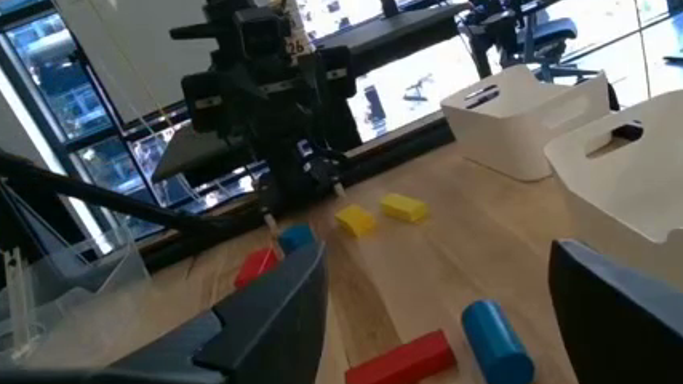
Q1. If you cut the photo in half but wanted to keep the blue cylinder at (504, 362), which half would you keep, left or right?
A1. Right.

Q2. A gripper sweeps horizontally across the image from the right edge to the left edge. Which does it pass first, the blue cylinder at (504, 362) or the red bar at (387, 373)?
A2. The blue cylinder.

